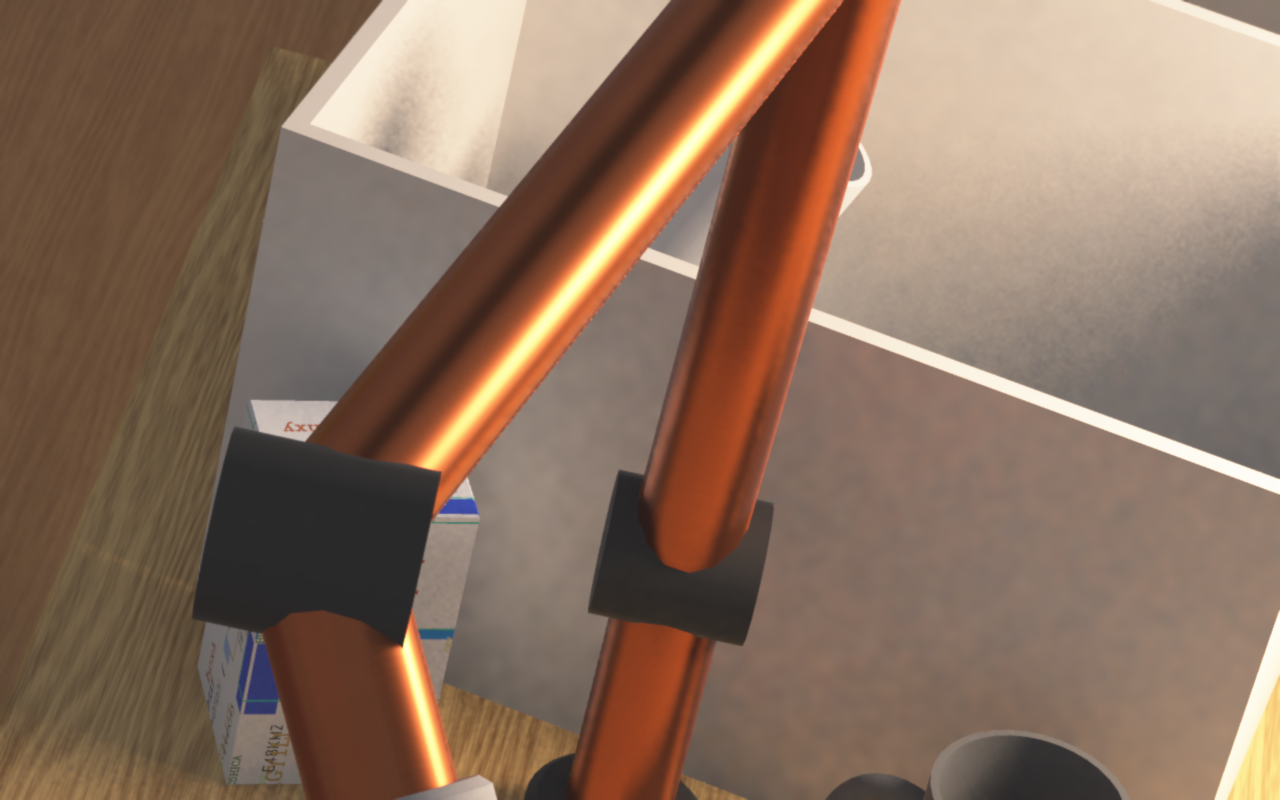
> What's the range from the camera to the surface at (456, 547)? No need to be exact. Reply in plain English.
Roughly 2.0 m.
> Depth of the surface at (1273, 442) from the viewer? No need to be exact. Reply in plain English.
I'd estimate 2.2 m.
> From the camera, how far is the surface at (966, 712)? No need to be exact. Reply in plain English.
It's 2.0 m away.
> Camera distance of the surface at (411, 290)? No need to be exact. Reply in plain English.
Roughly 2.0 m from the viewpoint.
